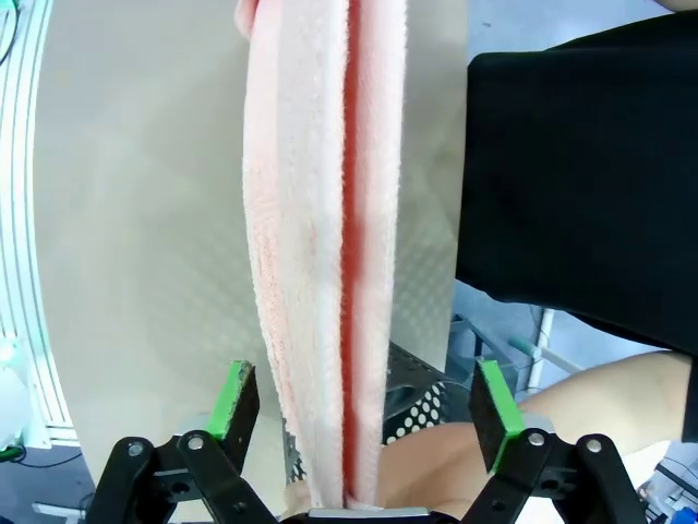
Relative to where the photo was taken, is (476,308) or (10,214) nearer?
(10,214)

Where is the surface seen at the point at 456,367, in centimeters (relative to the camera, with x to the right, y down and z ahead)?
(37.4, 35.2, 133.7)

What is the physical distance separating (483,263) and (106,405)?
23.54 inches

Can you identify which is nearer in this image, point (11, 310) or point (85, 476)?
point (11, 310)

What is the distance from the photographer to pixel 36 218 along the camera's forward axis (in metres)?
0.39

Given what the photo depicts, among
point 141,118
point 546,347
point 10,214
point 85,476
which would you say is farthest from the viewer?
point 546,347

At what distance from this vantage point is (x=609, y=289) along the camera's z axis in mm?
368

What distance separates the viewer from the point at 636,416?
27.0 centimetres

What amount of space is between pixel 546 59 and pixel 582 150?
0.14 meters

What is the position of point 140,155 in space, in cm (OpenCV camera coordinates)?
(-25.7, -13.7, 42.1)

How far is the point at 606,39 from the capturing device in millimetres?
338

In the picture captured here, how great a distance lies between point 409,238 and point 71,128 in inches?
19.04

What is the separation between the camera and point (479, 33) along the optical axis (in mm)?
1430

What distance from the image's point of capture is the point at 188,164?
443 mm

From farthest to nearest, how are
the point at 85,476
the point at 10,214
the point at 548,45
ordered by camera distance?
1. the point at 548,45
2. the point at 85,476
3. the point at 10,214

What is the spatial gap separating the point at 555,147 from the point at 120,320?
581mm

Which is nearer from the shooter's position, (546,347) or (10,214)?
(10,214)

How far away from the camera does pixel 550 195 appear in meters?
0.42

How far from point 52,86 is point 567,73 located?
631 mm

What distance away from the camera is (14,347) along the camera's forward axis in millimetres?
517

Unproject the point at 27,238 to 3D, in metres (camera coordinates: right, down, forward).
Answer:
(-0.541, -0.049, 0.502)

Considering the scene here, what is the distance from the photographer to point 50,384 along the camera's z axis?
559 mm

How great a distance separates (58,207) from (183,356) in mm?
260
